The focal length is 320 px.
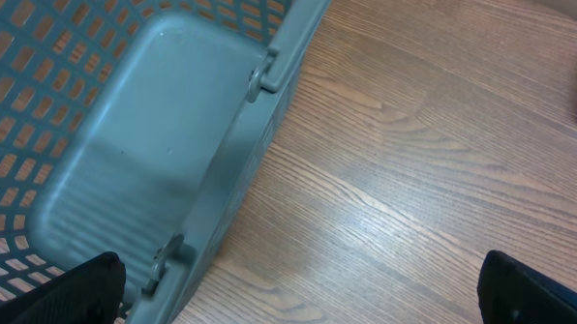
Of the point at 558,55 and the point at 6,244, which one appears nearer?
the point at 6,244

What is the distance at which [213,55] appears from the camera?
446 mm

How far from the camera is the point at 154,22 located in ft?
1.475

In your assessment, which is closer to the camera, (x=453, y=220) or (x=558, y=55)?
(x=453, y=220)

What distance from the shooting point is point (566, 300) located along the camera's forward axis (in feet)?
0.213

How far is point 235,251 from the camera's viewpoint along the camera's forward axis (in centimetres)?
40.9

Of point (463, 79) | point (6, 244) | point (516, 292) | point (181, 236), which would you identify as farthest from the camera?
point (463, 79)

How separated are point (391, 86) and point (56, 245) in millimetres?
492

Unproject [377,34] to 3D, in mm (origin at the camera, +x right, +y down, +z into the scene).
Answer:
(130, -187, 456)

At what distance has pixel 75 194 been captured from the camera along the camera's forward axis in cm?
41.5

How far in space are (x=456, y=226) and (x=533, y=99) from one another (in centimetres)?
21.4

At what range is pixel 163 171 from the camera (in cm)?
42.0

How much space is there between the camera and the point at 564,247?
39.7 cm

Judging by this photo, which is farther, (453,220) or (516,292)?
(453,220)

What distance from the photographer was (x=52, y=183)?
410 mm

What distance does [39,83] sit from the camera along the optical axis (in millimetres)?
338

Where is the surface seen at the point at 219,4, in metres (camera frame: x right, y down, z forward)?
(-0.086, -0.196, 0.388)

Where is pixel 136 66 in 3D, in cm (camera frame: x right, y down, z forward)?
(-21.6, -13.7, 44.7)

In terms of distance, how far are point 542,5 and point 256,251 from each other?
1.792ft

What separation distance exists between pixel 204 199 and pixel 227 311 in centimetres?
30.6

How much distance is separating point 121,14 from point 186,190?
239 millimetres

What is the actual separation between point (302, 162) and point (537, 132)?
1.067ft

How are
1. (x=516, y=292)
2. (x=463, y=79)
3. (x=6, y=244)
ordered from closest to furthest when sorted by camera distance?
(x=516, y=292) < (x=6, y=244) < (x=463, y=79)
